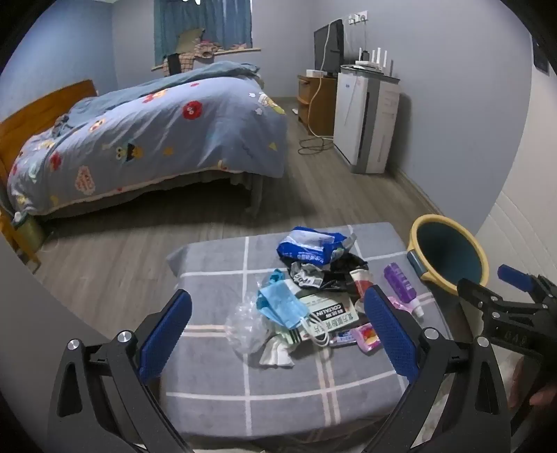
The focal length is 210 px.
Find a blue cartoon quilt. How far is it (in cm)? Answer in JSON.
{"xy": [219, 123], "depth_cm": 67.3}
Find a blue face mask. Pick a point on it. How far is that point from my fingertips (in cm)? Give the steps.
Where the fingertips would meet: pixel (278, 286), depth ≈ 13.1 cm
Blue face mask: pixel (277, 302), depth ≈ 30.6 cm
Forward = object depth − fingertip depth = 30.6 − 13.1 = 17.5 cm
Right of the fingertips ≈ -0.2 cm
Down from the fingertips ≈ 7.3 cm
Total distance = √(forward² + right² + down²) = √(17.5² + (-0.2)² + 7.3²) = 19.0 cm
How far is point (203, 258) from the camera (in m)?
0.444
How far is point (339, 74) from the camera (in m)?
1.023
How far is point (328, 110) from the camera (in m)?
1.470
